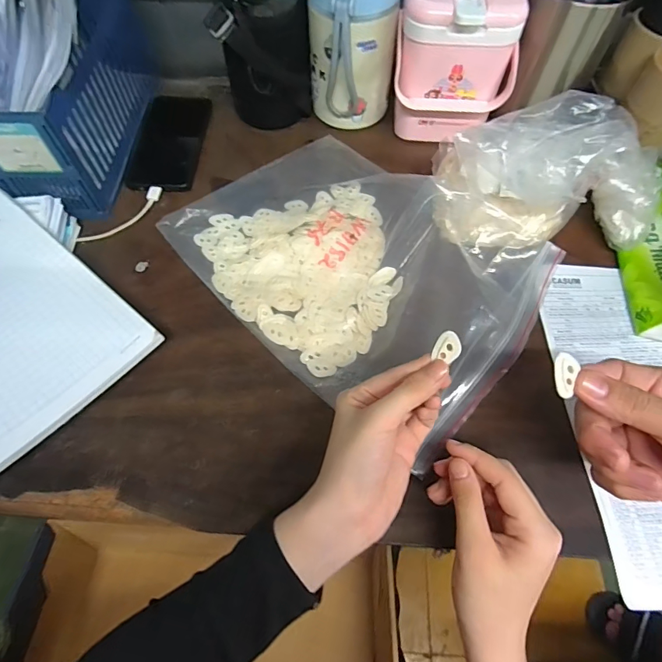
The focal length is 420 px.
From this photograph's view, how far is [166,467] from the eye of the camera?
34.7 centimetres

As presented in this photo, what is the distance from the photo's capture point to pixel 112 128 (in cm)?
47.7

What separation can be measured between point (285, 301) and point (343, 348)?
0.237 feet

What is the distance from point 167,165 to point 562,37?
1.760 ft

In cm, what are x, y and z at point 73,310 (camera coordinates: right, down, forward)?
(-23.5, -1.9, 38.6)

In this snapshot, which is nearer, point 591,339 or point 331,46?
point 591,339

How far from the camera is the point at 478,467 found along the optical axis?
284mm

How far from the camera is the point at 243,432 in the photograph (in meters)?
0.360

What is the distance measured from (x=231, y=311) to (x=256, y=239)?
0.298 feet

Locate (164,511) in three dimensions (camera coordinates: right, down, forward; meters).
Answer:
(-0.131, 0.142, 0.333)

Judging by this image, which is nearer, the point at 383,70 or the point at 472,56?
the point at 472,56

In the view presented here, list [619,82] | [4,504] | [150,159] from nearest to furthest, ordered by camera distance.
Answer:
[4,504], [619,82], [150,159]

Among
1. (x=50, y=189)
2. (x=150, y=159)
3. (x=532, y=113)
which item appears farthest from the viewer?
(x=150, y=159)

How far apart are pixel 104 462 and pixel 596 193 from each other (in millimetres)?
524

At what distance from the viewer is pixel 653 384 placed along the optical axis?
250mm

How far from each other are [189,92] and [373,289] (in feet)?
1.335

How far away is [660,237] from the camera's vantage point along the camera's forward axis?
426 millimetres

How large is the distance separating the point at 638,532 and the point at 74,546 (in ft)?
1.743

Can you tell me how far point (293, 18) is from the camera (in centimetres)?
44.2

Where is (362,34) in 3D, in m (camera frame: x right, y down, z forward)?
(0.032, -0.309, 0.441)

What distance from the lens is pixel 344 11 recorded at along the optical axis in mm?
414

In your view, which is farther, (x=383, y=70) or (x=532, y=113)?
(x=383, y=70)

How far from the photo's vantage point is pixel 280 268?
0.424m
